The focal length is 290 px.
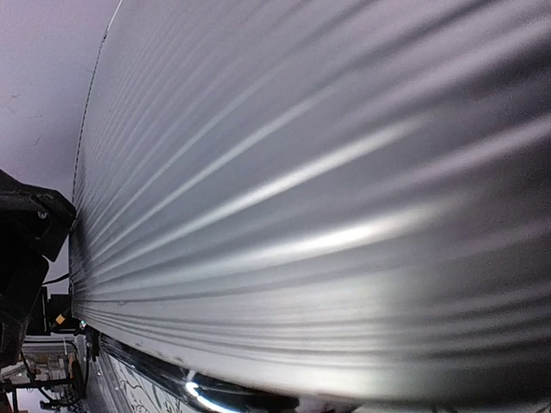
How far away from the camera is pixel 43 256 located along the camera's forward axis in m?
0.139

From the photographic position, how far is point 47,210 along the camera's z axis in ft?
0.325

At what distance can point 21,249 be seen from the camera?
0.125m

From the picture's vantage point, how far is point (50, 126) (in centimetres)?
46.9

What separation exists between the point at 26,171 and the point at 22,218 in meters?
0.534

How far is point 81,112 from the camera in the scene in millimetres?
506

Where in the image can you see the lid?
(301, 198)

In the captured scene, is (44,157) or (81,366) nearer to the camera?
(44,157)

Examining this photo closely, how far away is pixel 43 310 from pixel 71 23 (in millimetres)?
555

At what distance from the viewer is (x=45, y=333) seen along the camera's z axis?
334 mm

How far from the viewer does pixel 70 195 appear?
1.760 ft

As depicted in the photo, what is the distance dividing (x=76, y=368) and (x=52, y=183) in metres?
0.505

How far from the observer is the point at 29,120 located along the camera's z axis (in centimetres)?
43.5

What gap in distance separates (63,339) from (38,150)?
0.484m

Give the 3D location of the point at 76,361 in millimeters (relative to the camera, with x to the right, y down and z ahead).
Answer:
(-549, 429, 593)

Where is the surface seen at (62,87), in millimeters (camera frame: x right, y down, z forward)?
(-443, -243, 461)
